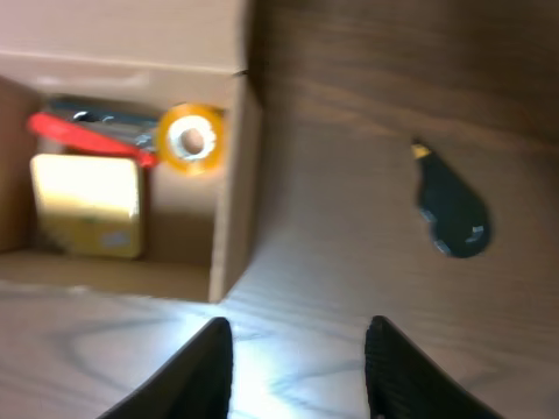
Prompt: Could you estimate how far the spot at (189, 73) is from the camera?
Response: ~0.224 metres

Prompt: How far into the scene is the spot at (30, 349), counting from the camera?
Response: ~0.336 metres

Prompt: Compute the depth of the spot at (0, 342) in camera coordinates.
Response: ~0.338 metres

Prompt: How much distance separates the camera from the spot at (134, 253)?
Response: ~0.309 metres

